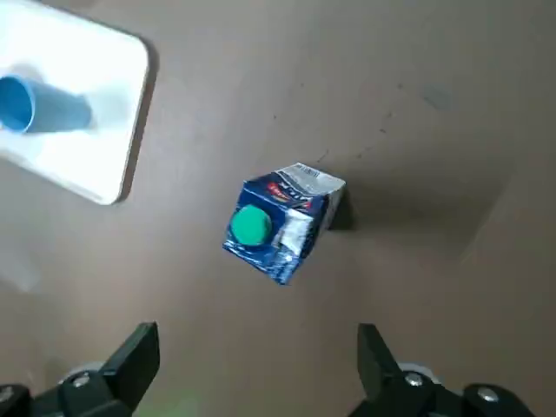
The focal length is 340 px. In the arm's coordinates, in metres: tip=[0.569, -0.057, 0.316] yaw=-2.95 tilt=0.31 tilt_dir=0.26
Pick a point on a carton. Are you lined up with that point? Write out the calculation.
Carton: at (281, 222)
Where the gripper would land: (344, 218)
Offset right in the picture: about -0.029 m
Offset up in the picture: about 0.027 m
Picture right, in the arm's axes = (cos(yaw), sin(yaw)) = (cos(-2.95), sin(-2.95)) = (-0.982, -0.190)
Picture up, in the arm's axes = (-sin(yaw), cos(yaw)) = (0.190, -0.982)
Move = offset right * picture right + offset up * picture up = -0.029 * (-0.982, -0.190) + 0.027 * (0.190, -0.982) = (0.034, -0.021) m
Goal = tip + move = (0.569, -0.057) + (0.034, -0.021) = (0.603, -0.078) m
Length of the move = sqrt(0.034^2 + (-0.021)^2) = 0.040 m
Lined up (within 0.02 m)? 0.040 >= 0.02, so no
